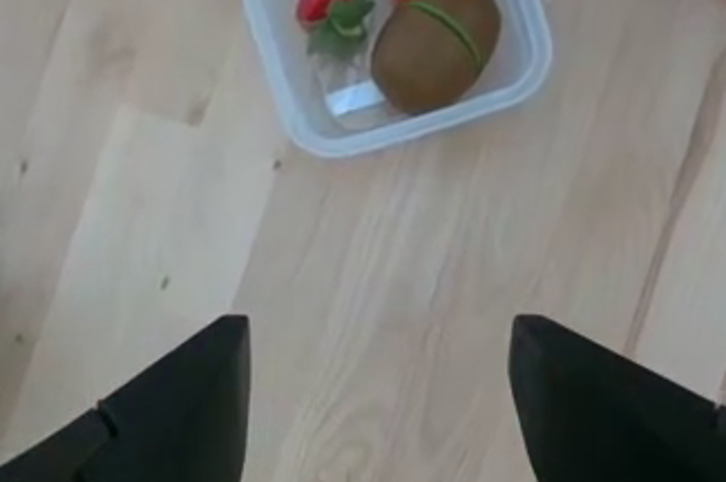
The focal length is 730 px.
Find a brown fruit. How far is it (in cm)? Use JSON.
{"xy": [436, 43], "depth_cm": 31.7}
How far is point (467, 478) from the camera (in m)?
0.35
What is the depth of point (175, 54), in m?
0.38
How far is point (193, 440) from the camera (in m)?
0.07
